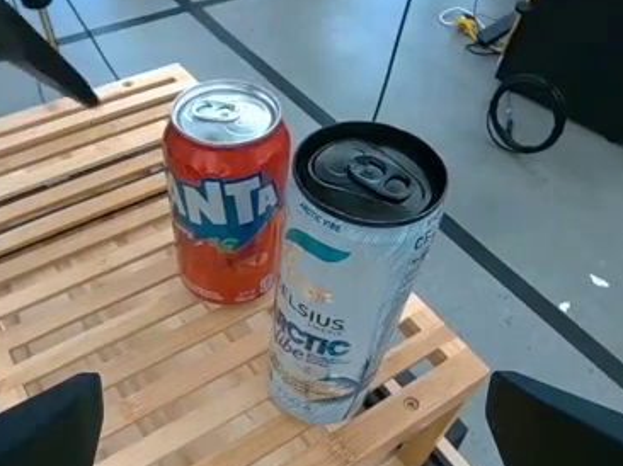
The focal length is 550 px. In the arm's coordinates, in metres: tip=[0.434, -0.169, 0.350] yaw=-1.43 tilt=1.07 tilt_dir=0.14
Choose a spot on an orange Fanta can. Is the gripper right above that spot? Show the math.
Orange Fanta can: at (225, 193)
Where the gripper would land: below the image
Gap right in the image ~ -0.022 m
Gap up in the image ~ 0.157 m
Image right, in the arm's axes = (cos(yaw), sin(yaw)) = (cos(-1.43), sin(-1.43)) = (0.140, -0.990)
Image up, in the arm's axes = (-sin(yaw), cos(yaw)) = (0.990, 0.140)
Move = gap right * image right + gap up * image up = -0.022 * (0.140, -0.990) + 0.157 * (0.990, 0.140) = (0.152, 0.044) m
Target = tip + move = (0.434, -0.169) + (0.152, 0.044) = (0.586, -0.125) m
Length of the move = sqrt(0.152**2 + 0.044**2) = 0.158 m
Lined up (within 0.02 m)? 0.158 >= 0.02, so no
